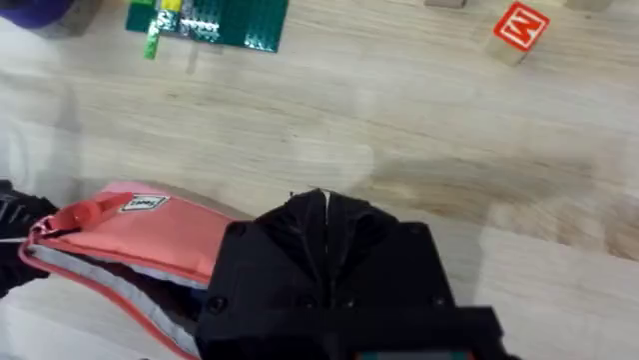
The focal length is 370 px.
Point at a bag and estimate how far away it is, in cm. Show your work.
Position in the image: (132, 241)
Edge pixels: (111, 299), (172, 196)
Apparent span = sqrt((172 - 111)^2 + (299 - 196)^2) = 120 px
Actual span: about 8.6 cm
Depth = focal length * actual span / apparent span = 370 * 8.6 / 120 = 26.5 cm
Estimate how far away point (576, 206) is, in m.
0.279
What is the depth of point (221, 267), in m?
0.128
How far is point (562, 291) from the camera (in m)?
0.276
